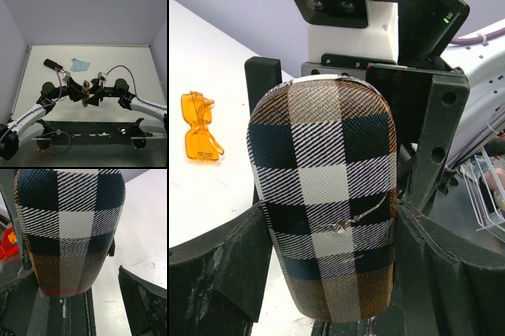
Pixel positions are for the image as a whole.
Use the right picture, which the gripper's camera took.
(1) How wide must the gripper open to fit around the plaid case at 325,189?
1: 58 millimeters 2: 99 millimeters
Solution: 1: 58 millimeters
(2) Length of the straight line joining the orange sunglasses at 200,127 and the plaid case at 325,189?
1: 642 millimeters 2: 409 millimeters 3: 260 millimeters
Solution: 2: 409 millimeters
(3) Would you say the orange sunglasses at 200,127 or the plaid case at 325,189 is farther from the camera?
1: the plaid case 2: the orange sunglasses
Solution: 2: the orange sunglasses
